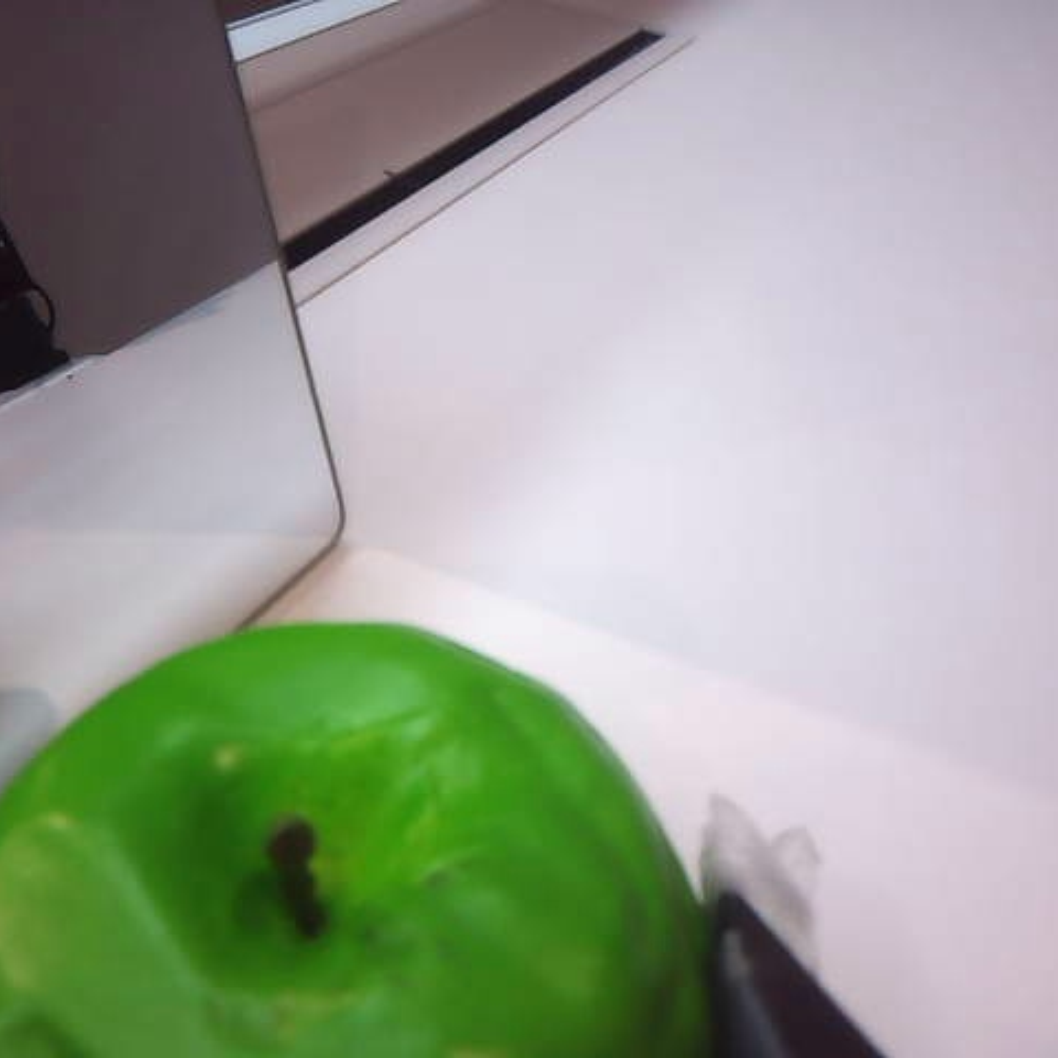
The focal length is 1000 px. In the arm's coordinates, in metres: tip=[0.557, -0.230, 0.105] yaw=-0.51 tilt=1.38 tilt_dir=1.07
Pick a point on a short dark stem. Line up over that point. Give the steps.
Short dark stem: pixel (292, 845)
Where the gripper would land: (322, 932)
Error right in the image: about -0.001 m
Error up in the image: about 0.003 m
Image right, in the arm's axes = (cos(yaw), sin(yaw)) = (cos(-0.51), sin(-0.51)) = (0.873, -0.488)
Image up, in the arm's axes = (-sin(yaw), cos(yaw)) = (0.488, 0.873)
Move = error right * image right + error up * image up = -0.001 * (0.873, -0.488) + 0.003 * (0.488, 0.873) = (0.001, 0.003) m
New position = tip + move = (0.557, -0.230) + (0.001, 0.003) = (0.558, -0.227) m
Distance to move = sqrt(0.001^2 + 0.003^2) = 0.003 m
Lined up before the move (within 0.02 m)? 0.003 < 0.02, so yes
